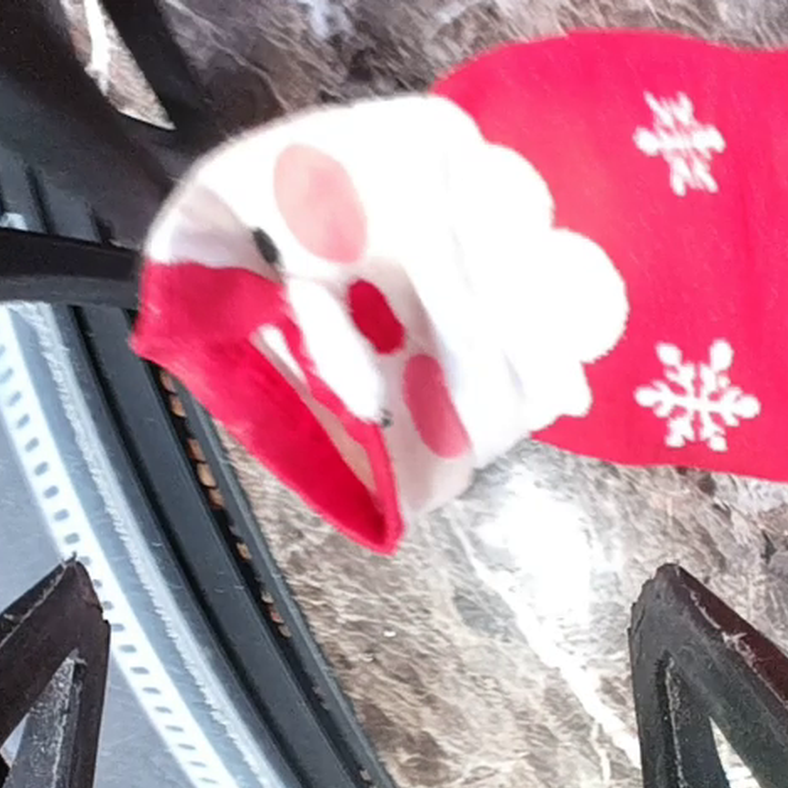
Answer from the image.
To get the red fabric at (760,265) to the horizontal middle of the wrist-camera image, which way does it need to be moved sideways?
left
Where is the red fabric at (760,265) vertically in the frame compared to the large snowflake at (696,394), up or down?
up
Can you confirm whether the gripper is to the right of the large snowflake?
no
